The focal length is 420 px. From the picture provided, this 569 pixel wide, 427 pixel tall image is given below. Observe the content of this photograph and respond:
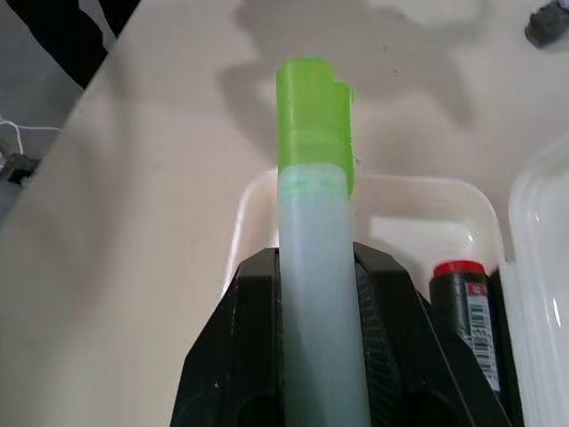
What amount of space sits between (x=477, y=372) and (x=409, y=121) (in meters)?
0.17

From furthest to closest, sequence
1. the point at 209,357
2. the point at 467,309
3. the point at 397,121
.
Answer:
the point at 397,121 > the point at 467,309 > the point at 209,357

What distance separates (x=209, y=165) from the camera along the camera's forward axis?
205 millimetres

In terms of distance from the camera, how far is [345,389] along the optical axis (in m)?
0.07

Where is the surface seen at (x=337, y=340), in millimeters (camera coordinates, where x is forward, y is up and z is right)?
(73, -22, 9)

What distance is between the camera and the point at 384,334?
0.07 metres

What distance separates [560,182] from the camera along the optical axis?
18.2 centimetres

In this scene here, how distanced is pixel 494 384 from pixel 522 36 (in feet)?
0.67

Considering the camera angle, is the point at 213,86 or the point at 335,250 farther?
the point at 213,86

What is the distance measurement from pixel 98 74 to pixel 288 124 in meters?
0.18

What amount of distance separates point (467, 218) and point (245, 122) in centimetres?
11.5

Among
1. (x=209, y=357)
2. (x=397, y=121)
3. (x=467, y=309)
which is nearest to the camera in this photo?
(x=209, y=357)

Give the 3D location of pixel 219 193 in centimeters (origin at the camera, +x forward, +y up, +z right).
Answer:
(19.5, 0.9, -3.0)

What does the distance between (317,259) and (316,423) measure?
2.9 cm

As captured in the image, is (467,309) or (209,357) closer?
(209,357)

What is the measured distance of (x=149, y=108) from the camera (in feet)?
0.73

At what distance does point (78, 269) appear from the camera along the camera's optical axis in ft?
0.58

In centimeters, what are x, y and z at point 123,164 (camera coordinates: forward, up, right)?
(20.6, 2.4, -7.9)

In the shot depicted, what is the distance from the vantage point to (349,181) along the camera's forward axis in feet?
0.31

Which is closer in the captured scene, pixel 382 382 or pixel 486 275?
pixel 382 382

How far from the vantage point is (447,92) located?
0.22 m

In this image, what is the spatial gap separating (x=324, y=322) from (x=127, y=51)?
0.23 metres

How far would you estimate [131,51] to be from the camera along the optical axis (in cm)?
24.4
